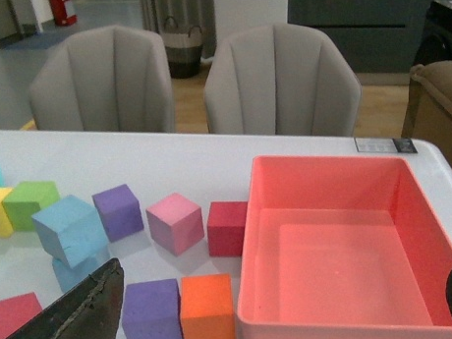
A gripper closing on the blue block located at (70, 228) needs an opening of about 81 mm.
